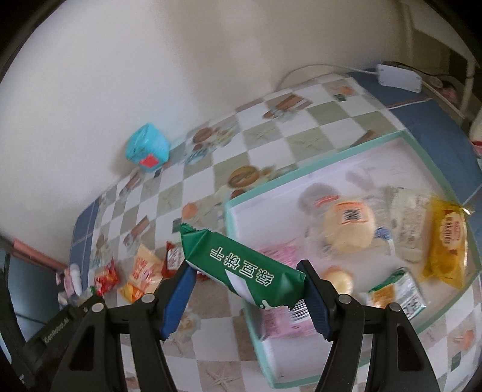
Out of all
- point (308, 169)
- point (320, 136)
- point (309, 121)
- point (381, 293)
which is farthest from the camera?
point (309, 121)

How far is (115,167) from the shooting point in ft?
1.449

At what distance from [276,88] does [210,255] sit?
0.409m

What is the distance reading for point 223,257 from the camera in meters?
0.099

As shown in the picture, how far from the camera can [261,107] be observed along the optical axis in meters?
0.343

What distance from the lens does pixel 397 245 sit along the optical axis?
0.513ft

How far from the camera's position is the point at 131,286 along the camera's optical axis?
0.769 feet

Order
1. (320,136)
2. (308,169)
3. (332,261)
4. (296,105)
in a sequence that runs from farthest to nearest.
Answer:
(296,105) > (320,136) > (308,169) > (332,261)

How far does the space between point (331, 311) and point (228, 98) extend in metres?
0.427

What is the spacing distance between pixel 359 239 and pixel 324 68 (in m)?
0.401

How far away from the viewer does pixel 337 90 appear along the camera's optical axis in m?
0.289

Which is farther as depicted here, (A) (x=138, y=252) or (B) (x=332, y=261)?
(A) (x=138, y=252)

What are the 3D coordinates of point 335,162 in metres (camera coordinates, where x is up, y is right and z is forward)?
(0.066, 0.118, 0.214)

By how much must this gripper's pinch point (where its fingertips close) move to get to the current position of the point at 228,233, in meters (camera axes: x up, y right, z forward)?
(0.012, -0.019, 0.085)

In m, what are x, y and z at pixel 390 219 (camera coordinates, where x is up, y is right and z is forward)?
(-0.008, 0.174, 0.172)

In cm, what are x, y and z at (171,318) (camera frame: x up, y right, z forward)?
(-4.5, -3.2, 6.6)

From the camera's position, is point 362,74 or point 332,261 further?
point 362,74

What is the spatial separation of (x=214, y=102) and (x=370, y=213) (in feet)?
1.241

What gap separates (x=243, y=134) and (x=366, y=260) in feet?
0.966

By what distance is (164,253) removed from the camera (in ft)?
0.928

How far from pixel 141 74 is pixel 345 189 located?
0.431m

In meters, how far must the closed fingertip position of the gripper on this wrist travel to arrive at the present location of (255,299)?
0.042

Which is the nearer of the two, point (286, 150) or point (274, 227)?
point (274, 227)

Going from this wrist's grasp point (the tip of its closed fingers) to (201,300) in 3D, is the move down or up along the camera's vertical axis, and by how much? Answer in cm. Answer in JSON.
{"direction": "down", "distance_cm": 8.1}

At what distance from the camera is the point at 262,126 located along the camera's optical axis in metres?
0.320

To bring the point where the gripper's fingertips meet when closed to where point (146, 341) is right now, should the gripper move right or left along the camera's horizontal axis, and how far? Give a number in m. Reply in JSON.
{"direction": "left", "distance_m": 0.034}

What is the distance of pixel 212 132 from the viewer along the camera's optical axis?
370mm
